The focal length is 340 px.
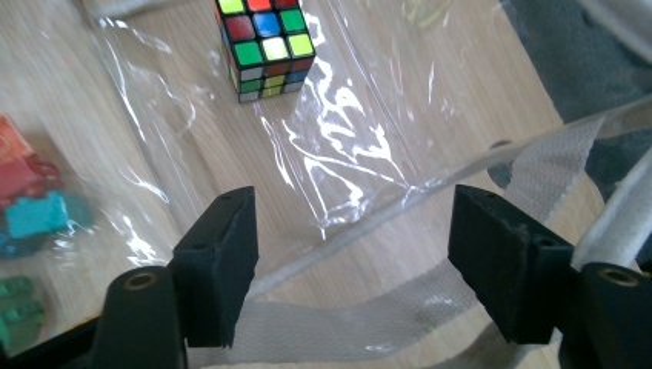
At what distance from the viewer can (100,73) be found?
0.25 m

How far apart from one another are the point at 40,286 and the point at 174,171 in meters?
0.11

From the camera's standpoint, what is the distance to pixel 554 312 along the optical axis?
0.07m

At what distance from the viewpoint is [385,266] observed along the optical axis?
28.0 centimetres

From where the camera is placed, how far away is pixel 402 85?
0.31 m

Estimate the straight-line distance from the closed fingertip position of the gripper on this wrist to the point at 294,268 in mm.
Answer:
165

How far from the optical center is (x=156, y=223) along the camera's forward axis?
24.5cm

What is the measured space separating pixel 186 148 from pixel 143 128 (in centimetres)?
3.4

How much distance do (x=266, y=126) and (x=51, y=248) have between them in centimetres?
17.3

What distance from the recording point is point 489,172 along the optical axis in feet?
1.04

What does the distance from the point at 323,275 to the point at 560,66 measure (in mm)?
335

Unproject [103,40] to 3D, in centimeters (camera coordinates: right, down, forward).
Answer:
(-16.9, -11.0, 25.4)

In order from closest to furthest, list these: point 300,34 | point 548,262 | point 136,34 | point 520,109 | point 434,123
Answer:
point 548,262, point 300,34, point 136,34, point 434,123, point 520,109

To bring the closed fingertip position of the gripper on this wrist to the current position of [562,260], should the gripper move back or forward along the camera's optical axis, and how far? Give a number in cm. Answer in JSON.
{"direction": "back", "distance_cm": 4.8}

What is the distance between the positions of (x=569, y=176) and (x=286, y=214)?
0.19 metres

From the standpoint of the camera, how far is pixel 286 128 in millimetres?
277

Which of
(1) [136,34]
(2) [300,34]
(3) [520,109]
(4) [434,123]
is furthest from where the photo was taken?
(3) [520,109]

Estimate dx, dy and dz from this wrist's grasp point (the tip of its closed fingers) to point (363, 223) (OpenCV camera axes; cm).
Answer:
(2.3, 2.6, 16.7)

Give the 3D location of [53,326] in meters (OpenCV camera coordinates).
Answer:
(-0.182, 0.095, 0.222)

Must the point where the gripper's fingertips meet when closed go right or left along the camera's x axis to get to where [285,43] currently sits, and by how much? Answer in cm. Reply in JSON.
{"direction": "left", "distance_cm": 3.6}

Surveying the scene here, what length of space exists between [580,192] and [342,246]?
0.848 feet

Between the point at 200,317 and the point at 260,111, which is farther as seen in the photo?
the point at 260,111

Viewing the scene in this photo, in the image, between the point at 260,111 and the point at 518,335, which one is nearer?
the point at 518,335

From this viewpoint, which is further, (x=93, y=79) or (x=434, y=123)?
(x=434, y=123)

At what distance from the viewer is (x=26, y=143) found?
0.21 meters

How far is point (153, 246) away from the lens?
9.55 inches

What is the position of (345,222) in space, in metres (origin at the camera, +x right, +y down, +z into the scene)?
(0.016, 0.031, 0.277)
